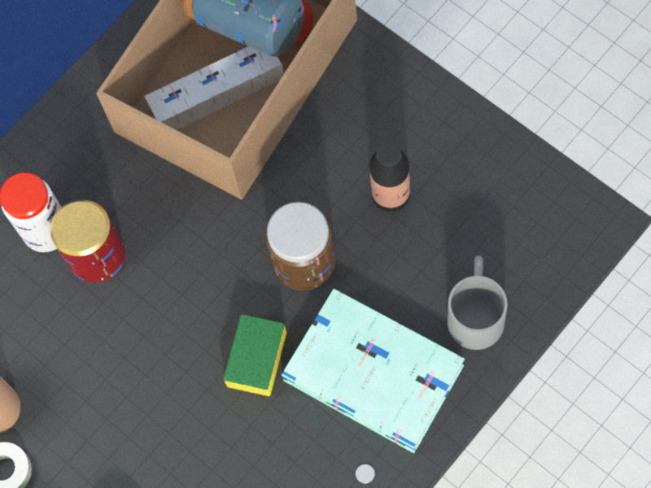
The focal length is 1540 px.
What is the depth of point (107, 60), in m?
2.082
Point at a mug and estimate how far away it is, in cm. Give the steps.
Location: (477, 310)
Edges: (474, 349), (481, 257)
Span in the image = sqrt((481 - 474)^2 + (349 - 257)^2) = 92 px
True span ≈ 11.4 cm
Distance from the camera = focal length * true span / span in the image = 1540 * 11.4 / 92 = 190.8 cm
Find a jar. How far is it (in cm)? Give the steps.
Location: (300, 246)
Edges: (269, 254), (332, 238)
Span in the image = sqrt((332 - 269)^2 + (254 - 238)^2) = 65 px
True span ≈ 7.9 cm
Distance from the camera = focal length * true span / span in the image = 1540 * 7.9 / 65 = 187.2 cm
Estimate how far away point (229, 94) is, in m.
2.018
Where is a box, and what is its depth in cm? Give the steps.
Location: (214, 87)
Edges: (153, 116), (277, 57)
Span in the image = sqrt((277 - 153)^2 + (116 - 57)^2) = 137 px
True span ≈ 18.1 cm
Distance from the camera = focal length * true span / span in the image = 1540 * 18.1 / 137 = 203.5 cm
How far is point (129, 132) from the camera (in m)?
2.004
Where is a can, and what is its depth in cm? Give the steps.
Location: (87, 241)
Edges: (62, 255), (113, 227)
Span in the image = sqrt((113 - 62)^2 + (255 - 227)^2) = 58 px
True span ≈ 7.1 cm
Distance from the camera = focal length * true span / span in the image = 1540 * 7.1 / 58 = 188.5 cm
